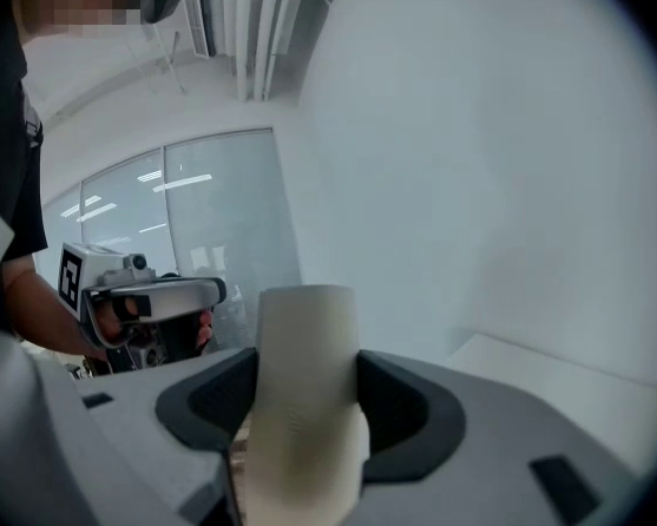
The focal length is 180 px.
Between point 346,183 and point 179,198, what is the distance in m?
1.437

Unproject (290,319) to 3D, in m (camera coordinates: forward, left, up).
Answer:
(0.086, 0.019, -0.028)

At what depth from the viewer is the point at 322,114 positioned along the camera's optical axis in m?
1.122

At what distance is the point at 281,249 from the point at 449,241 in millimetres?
1313

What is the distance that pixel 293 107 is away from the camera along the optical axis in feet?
4.914

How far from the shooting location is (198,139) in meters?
1.245

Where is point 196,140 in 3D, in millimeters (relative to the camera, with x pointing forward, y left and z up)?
(1240, 1230, 1168)

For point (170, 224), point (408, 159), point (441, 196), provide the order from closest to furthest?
point (441, 196), point (408, 159), point (170, 224)

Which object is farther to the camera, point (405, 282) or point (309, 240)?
point (309, 240)

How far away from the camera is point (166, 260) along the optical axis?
1.229 metres

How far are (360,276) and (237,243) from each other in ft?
3.506

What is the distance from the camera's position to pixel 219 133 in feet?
4.273

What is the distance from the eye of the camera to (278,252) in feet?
5.108

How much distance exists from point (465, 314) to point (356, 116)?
1064 mm

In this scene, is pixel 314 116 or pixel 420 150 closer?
pixel 420 150

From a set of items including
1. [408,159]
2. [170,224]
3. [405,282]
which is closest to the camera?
[408,159]

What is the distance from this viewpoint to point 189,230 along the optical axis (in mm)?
1290

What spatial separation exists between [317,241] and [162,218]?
1452 millimetres

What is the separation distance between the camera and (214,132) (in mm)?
1280

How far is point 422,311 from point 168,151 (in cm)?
234.9

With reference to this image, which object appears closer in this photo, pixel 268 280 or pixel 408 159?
pixel 408 159

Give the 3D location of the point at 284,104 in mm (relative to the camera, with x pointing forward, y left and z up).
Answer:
(1470, 431, 1663)

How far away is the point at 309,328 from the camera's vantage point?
84 millimetres
